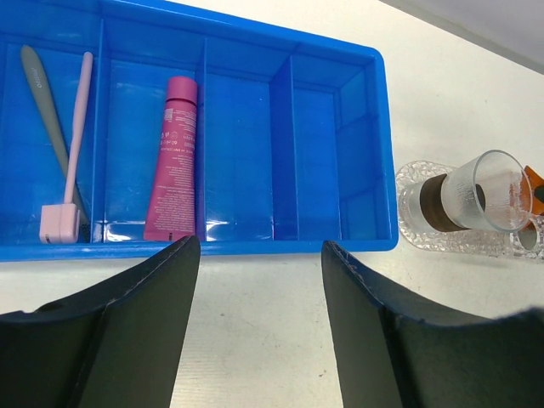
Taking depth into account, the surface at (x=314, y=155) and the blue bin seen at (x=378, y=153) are 3.1 inches apart.
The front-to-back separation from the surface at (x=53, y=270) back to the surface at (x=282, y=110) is 2.1 inches.
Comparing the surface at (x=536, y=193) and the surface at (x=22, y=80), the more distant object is the surface at (x=536, y=193).
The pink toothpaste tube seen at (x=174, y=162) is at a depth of 11.7 inches.
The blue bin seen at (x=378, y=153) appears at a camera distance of 12.6 inches.
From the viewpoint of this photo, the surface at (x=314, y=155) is 14.9 inches away.
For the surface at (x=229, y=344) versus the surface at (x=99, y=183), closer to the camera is the surface at (x=99, y=183).
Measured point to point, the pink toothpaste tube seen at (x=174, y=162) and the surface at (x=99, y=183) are 2.5 inches apart.
